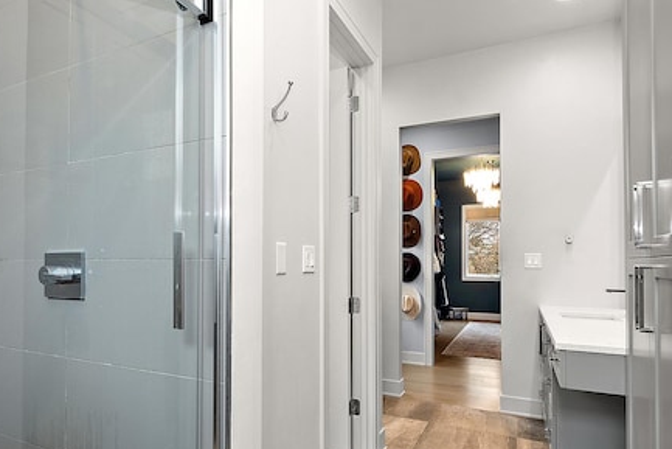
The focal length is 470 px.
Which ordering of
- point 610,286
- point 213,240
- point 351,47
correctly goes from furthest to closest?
point 610,286
point 351,47
point 213,240

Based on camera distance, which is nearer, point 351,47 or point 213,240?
point 213,240

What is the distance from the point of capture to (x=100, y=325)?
53.8 inches

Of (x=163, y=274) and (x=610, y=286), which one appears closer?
(x=163, y=274)

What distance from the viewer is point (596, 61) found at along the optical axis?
378 cm

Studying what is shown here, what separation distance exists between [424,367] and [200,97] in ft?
14.3

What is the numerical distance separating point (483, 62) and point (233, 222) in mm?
3382

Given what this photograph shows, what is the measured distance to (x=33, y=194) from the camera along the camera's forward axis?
4.84 ft

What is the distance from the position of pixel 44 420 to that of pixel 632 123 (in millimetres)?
2278

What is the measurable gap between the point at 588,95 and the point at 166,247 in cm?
350

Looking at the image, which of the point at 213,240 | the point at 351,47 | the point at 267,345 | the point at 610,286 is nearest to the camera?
the point at 213,240

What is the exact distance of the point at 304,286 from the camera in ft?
6.27

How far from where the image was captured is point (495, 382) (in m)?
4.56

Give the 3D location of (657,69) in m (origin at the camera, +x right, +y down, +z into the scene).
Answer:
(0.90, -0.43, 1.50)

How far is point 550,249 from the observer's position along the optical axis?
12.4ft

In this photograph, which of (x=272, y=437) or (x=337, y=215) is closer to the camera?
(x=272, y=437)

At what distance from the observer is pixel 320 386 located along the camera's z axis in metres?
2.01

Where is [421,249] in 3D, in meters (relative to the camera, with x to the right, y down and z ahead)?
(0.89, 0.28, 5.26)

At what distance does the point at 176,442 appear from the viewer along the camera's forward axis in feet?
4.24

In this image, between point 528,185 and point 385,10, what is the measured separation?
5.59 ft

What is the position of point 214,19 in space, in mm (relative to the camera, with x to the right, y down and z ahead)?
(-350, -580, 1344)

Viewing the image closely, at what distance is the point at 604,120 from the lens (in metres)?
3.71

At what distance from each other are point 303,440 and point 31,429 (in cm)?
101
